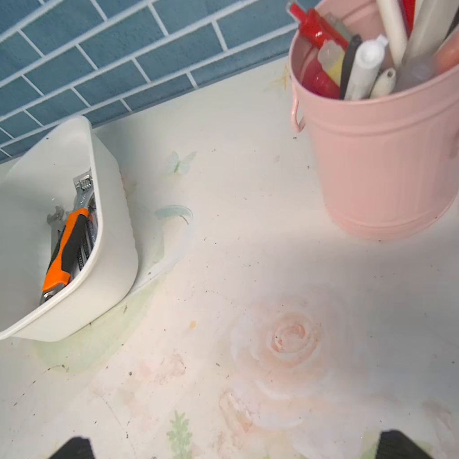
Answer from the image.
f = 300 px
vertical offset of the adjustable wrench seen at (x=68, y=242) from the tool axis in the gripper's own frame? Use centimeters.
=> 3.7 centimeters down
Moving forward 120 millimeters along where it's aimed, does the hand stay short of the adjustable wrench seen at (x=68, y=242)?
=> yes
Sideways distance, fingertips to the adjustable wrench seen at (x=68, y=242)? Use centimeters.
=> 18.0 centimeters to the left
